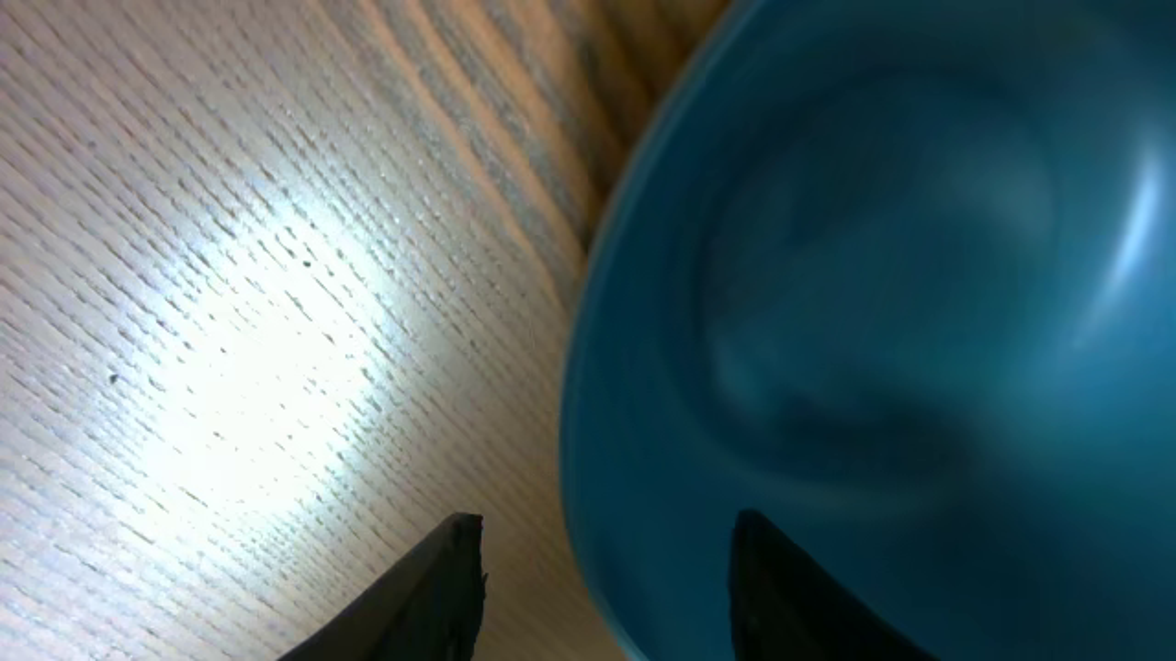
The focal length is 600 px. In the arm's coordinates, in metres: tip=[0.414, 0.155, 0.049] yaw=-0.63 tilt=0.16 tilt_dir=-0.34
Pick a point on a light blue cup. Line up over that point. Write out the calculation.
Light blue cup: at (871, 364)
Spot straight below the gripper: (553, 371)
Offset right in the picture ≈ 0.081 m
Offset up in the picture ≈ 0.001 m
Picture right, in the arm's axes = (cos(yaw), sin(yaw)) = (cos(-0.63), sin(-0.63)) = (0.808, -0.589)
Picture up, in the arm's axes = (-sin(yaw), cos(yaw)) = (0.589, 0.808)
Move = offset right × picture right + offset up × picture up = 0.081 × (0.808, -0.589) + 0.001 × (0.589, 0.808) = (0.066, -0.047) m
Target = tip + move = (0.414, 0.155) + (0.066, -0.047) = (0.480, 0.108) m
Distance to move = √(0.066² + (-0.047)²) = 0.081 m
Already lined up (within 0.02 m)? 0.081 ≥ 0.02, so no
